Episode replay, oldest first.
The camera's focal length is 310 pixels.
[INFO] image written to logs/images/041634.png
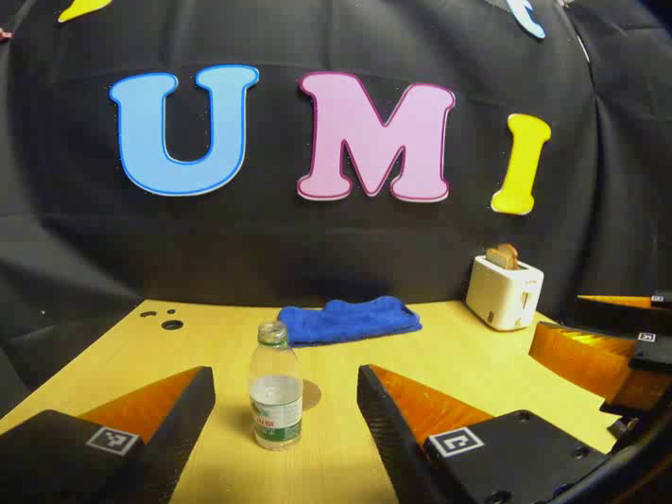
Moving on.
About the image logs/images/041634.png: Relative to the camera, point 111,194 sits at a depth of 52.6cm.
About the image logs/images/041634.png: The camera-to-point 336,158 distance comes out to 58.9cm.
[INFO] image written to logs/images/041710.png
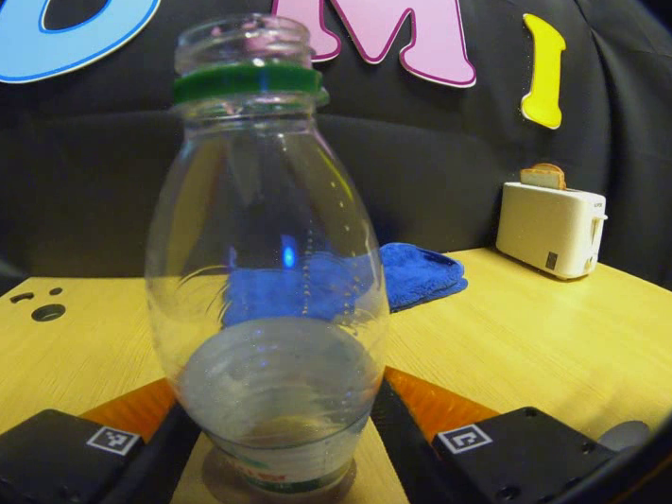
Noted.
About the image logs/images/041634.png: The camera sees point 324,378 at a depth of 49.0cm.
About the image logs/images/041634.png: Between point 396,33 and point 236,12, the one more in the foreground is point 236,12.
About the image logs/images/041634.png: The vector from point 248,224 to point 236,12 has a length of 56.5cm.
